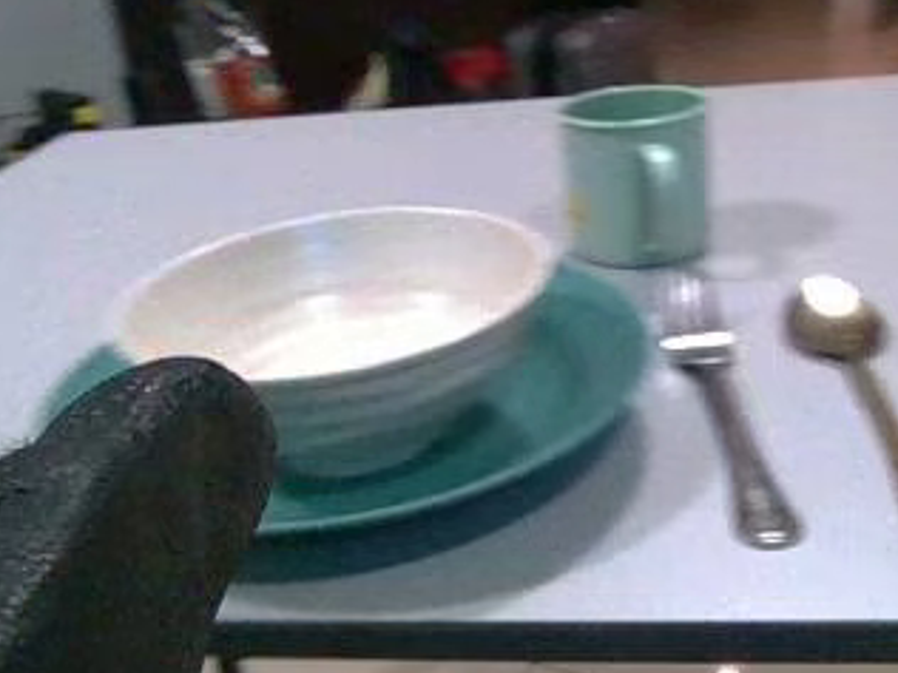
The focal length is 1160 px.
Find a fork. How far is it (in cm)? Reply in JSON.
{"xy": [697, 339], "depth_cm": 50.3}
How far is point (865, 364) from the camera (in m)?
0.477
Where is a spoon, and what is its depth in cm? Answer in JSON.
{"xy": [836, 325], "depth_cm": 48.0}
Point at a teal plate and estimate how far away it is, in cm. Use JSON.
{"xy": [558, 396], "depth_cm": 43.4}
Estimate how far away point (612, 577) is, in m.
0.362
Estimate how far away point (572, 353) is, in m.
0.459
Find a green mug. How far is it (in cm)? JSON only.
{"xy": [632, 140], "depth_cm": 56.3}
